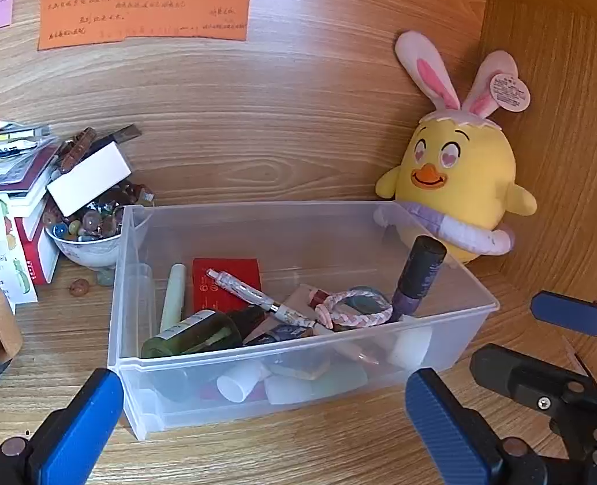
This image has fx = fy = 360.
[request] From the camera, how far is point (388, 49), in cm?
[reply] Along the camera's viewing axis, point (388, 49) is 37.2 cm out.
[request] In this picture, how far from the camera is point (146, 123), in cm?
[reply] Relative to the camera, point (146, 123) sits at a depth of 32.6 cm.
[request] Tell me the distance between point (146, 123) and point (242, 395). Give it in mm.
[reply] From point (146, 123) to point (242, 395) it is 281 mm.
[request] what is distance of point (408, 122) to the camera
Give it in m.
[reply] Looking through the camera, point (408, 122) is about 0.436 m away.
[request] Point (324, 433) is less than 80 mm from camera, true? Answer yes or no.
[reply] No
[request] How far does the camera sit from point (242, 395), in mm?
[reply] Point (242, 395) has a depth from the camera of 187 mm.
